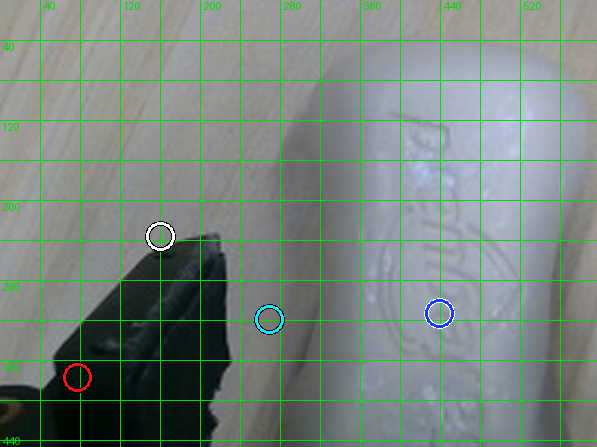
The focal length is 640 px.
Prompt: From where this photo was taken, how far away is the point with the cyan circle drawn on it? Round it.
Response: Roughly 13 cm.

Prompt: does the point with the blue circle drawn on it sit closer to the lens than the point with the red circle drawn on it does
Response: No.

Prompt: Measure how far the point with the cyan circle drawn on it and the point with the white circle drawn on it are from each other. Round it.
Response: Roughly 3 cm.

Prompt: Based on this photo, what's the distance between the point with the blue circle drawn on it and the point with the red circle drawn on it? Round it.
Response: Roughly 5 cm.

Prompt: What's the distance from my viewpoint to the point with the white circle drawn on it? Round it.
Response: Roughly 14 cm.

